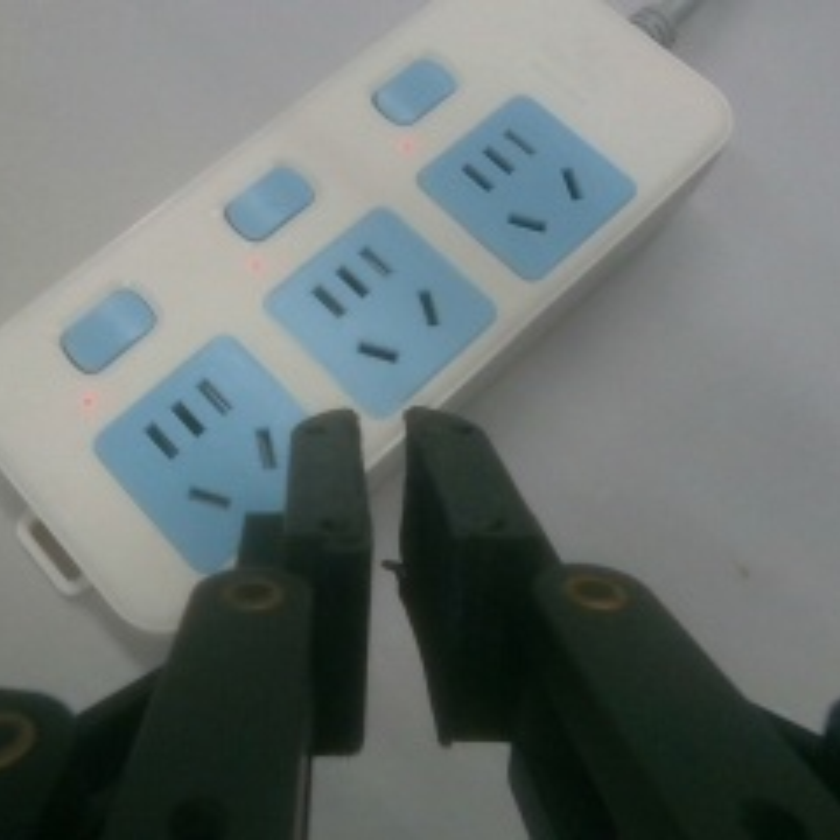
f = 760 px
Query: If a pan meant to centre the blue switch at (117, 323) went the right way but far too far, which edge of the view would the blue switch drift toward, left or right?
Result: right
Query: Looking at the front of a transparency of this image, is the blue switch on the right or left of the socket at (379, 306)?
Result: left
